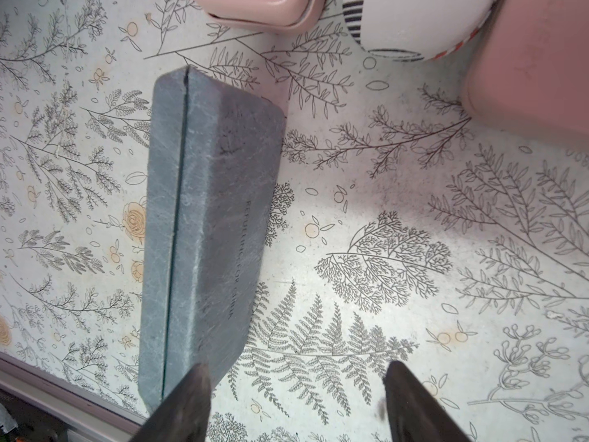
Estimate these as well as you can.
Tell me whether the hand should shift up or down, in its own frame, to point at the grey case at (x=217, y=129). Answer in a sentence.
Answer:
In the end effector's frame, the vertical direction toward the grey case at (x=217, y=129) is up.
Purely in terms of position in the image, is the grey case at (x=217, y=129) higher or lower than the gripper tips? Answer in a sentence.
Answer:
In the image, the grey case at (x=217, y=129) appears higher than the gripper tips.
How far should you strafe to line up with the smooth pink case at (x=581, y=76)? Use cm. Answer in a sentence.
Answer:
The horizontal offset in the image from the tool tip to the smooth pink case at (x=581, y=76) is 11 cm to the right.
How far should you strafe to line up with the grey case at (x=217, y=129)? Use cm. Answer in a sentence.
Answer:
The horizontal offset in the image from the tool tip to the grey case at (x=217, y=129) is 3 cm to the left.
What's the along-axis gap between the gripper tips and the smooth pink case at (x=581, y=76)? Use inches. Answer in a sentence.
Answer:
In the pointing direction, the distance still to close between the jaws and the smooth pink case at (x=581, y=76) is 2 in.
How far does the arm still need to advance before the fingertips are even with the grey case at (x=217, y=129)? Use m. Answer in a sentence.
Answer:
Depth-wise, along the approach, the grey case at (x=217, y=129) lies in front of the fingers by 0.05 m.
